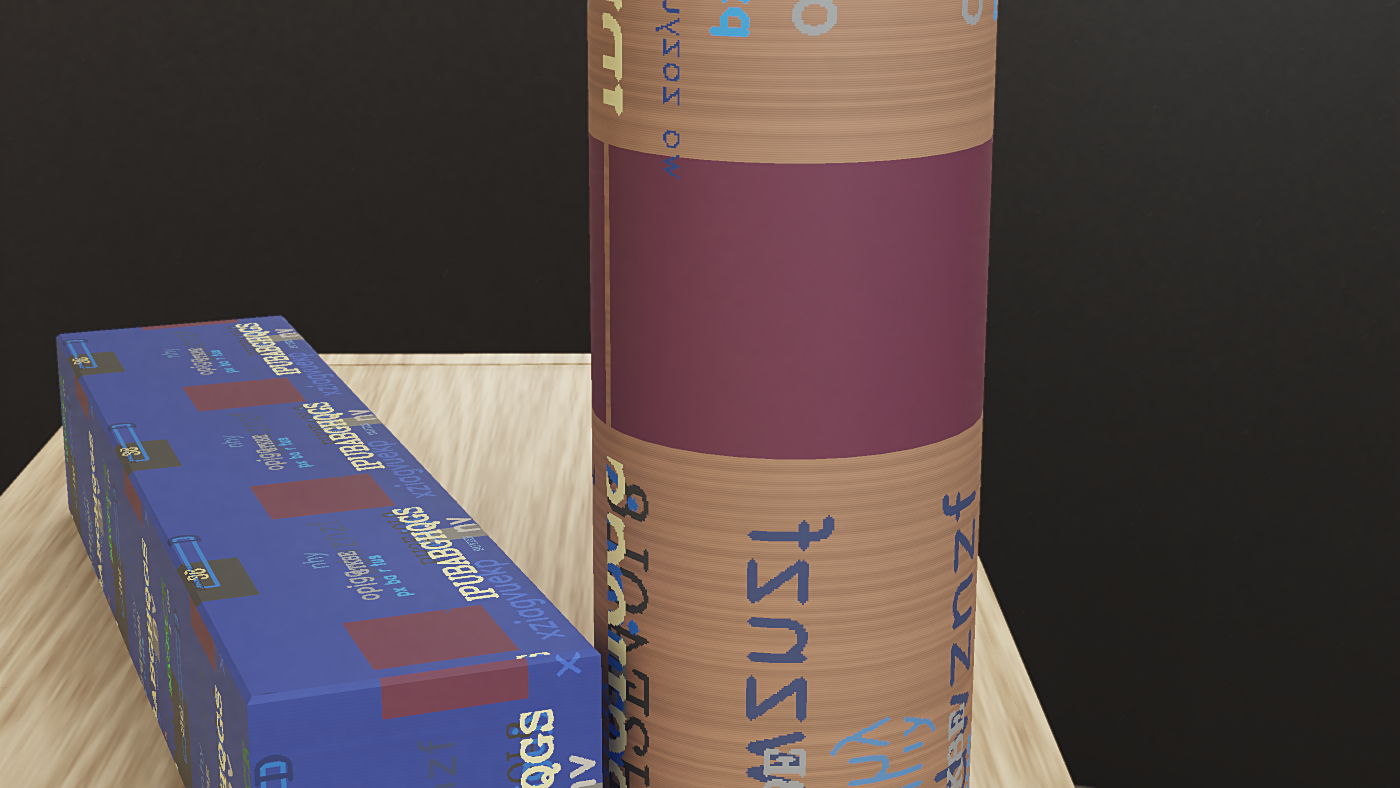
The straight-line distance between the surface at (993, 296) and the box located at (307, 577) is 3.45 meters.
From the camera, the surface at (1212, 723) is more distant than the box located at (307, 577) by 3.49 meters.
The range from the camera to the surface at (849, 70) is 0.28 meters.
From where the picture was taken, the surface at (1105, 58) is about 3.59 meters away.
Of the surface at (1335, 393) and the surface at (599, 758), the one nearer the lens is the surface at (599, 758).
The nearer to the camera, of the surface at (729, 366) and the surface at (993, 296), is the surface at (729, 366).
